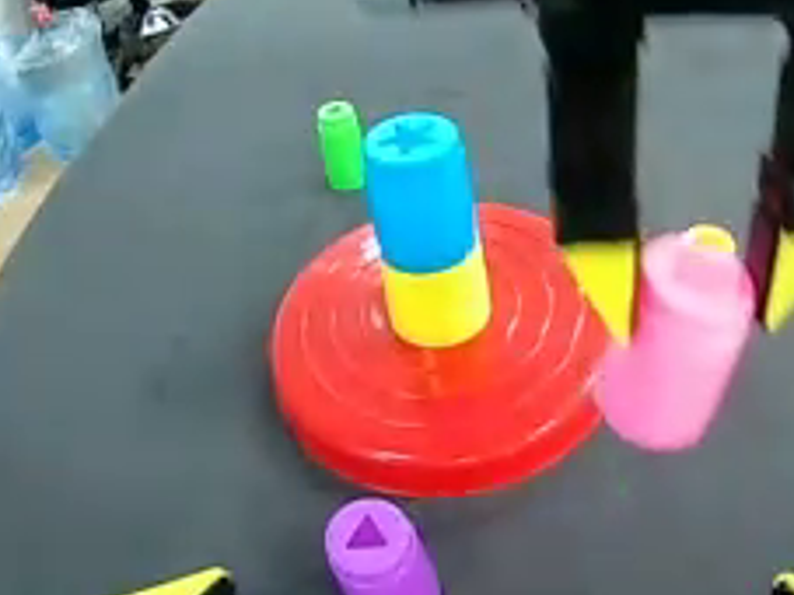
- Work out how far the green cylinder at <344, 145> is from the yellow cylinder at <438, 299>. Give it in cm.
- Approximately 17.4 cm.
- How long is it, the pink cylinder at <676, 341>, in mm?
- Looks like 71 mm.
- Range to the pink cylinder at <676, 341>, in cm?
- Roughly 19.8 cm from the viewpoint.
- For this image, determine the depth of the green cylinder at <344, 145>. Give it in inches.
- Close to 17.4 in.
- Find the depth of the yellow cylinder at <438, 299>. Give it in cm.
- It's about 31.7 cm away.
